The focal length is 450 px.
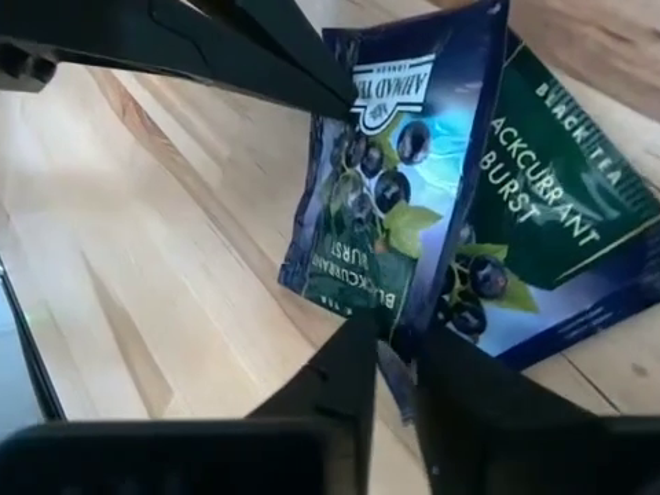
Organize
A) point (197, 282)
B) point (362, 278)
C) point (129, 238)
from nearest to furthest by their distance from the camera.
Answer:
point (362, 278) < point (197, 282) < point (129, 238)

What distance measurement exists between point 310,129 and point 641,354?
0.100 meters

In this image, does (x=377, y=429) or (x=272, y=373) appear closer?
(x=377, y=429)

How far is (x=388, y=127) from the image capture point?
0.111 meters

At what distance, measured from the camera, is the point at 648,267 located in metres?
0.077

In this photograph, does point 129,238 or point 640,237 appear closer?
point 640,237

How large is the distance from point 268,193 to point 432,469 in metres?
0.098

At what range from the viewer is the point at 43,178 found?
0.992ft

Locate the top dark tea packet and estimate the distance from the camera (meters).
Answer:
(385, 193), 0.112 meters

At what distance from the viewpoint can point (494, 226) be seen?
0.095 m

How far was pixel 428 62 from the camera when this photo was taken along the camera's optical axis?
102 mm

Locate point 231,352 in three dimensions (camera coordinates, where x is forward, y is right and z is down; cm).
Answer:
(17.1, -3.7, 4.0)

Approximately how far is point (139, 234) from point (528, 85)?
183 mm

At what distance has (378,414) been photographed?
0.408ft

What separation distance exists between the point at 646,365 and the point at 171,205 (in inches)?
6.85

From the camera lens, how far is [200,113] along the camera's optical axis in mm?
172

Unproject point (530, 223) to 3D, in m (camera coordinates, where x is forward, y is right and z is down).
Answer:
(0.090, 0.041, -0.005)

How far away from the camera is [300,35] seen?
0.114 metres
